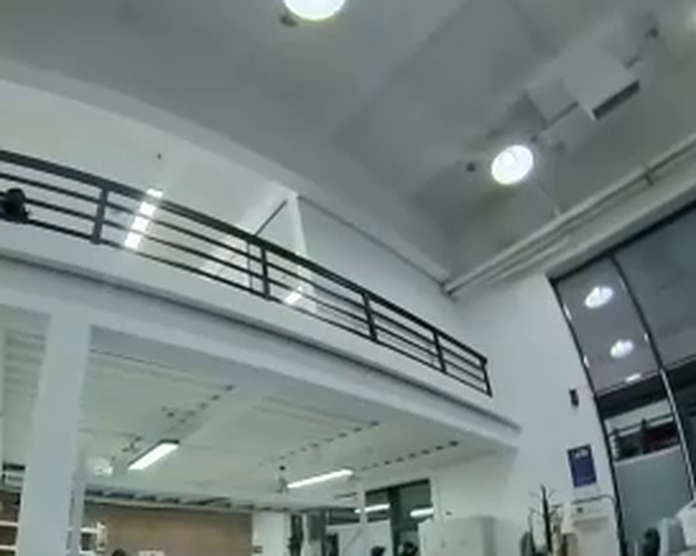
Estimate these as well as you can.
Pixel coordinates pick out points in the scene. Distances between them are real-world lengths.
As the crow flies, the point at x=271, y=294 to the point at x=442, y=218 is 3.49m.
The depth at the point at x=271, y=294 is 3.01m.
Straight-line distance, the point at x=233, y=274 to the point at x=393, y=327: 1.88m.
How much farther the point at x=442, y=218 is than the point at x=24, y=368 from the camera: 3.76m.
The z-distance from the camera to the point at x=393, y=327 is 4.17m.
